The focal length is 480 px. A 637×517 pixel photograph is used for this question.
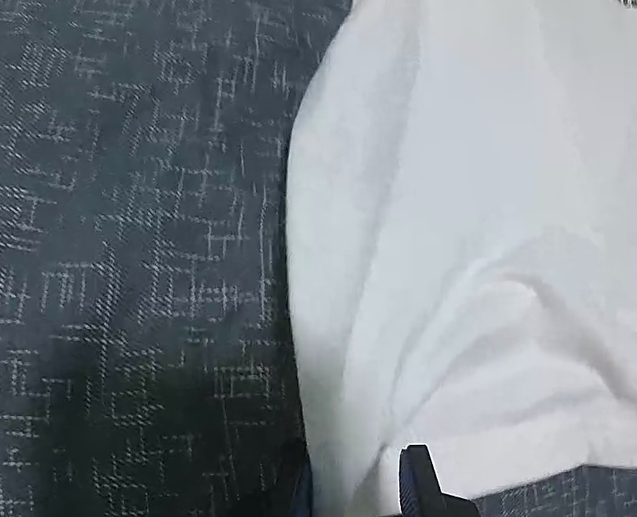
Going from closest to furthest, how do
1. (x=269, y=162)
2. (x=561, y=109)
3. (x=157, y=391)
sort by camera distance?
(x=157, y=391)
(x=269, y=162)
(x=561, y=109)

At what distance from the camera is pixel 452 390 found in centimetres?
15.6

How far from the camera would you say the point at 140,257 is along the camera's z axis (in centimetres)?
14.4

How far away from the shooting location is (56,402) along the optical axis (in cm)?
11.8

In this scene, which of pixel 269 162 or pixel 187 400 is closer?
pixel 187 400

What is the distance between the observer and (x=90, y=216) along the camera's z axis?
0.463ft

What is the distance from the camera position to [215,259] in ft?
0.505

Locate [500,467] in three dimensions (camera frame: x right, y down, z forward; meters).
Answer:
(0.067, 0.076, 0.158)

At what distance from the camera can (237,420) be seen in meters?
0.137

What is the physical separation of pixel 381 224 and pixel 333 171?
2.6 centimetres

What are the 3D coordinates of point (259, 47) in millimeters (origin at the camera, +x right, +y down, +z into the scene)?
(-25, -86, 184)

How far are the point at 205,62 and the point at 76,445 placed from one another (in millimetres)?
140

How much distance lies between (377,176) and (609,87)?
22.1 centimetres

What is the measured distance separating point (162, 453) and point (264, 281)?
0.207 ft

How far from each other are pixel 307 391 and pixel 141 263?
6.5cm

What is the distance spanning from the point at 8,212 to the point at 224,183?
7.4cm

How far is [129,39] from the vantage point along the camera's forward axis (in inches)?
6.40

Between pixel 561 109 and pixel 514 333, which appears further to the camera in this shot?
pixel 561 109

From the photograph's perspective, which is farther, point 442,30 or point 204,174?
point 442,30

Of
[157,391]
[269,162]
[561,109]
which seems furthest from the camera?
[561,109]

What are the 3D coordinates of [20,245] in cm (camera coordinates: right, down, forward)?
(-9.1, -0.7, 12.8)

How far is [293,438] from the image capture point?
142 mm

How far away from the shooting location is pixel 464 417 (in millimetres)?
157
